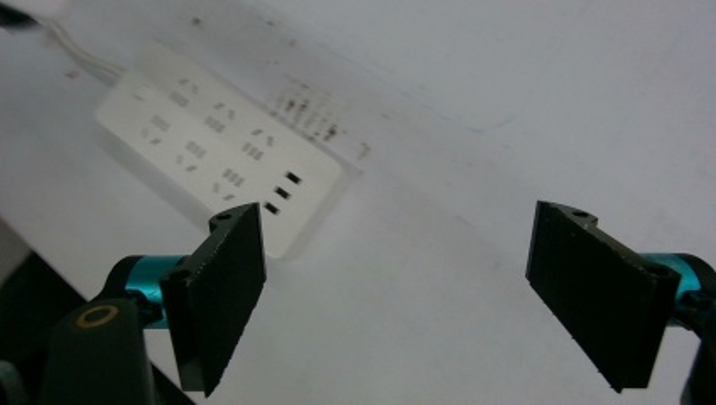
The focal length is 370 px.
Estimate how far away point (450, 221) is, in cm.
28.2
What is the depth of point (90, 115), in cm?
34.8
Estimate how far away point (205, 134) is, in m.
0.295
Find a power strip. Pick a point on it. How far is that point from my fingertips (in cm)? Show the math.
Where the fingertips would meet: at (386, 223), depth ≈ 11.2 cm
Power strip: at (227, 152), depth ≈ 28.9 cm
Forward = object depth - fingertip depth = 28.9 - 11.2 = 17.7 cm
Right of the fingertips ≈ -11.2 cm
Down from the fingertips ≈ -4.5 cm
Distance = √(forward² + right² + down²) = √(17.7² + (-11.2)² + (-4.5)²) = 21.4 cm
